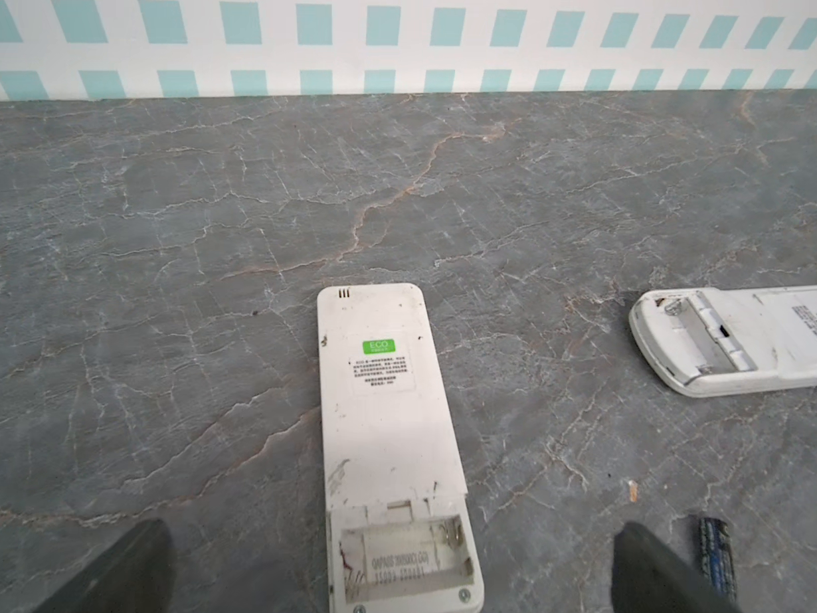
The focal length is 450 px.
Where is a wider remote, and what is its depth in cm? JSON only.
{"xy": [770, 338], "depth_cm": 23.6}
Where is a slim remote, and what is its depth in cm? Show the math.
Position in the image: (383, 436)
Edges: (324, 463), (460, 457)
Size in pixels = sqrt((460 - 324)**2 + (463 - 457)**2) = 136 px
True size ~ 5.5 cm
Distance from the camera = focal length * true size / size in pixels = 450 * 5.5 / 136 = 18.2 cm
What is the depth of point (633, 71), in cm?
48.0
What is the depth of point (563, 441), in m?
0.21
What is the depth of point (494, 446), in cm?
20.3
